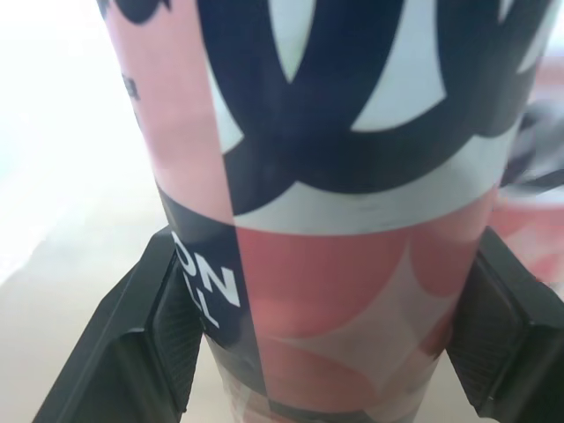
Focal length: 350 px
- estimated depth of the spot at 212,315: 0.061 m
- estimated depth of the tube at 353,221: 0.050 m
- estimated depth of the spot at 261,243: 0.055 m
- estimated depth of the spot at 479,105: 0.044 m
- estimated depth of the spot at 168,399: 0.064 m
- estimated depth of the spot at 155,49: 0.045 m
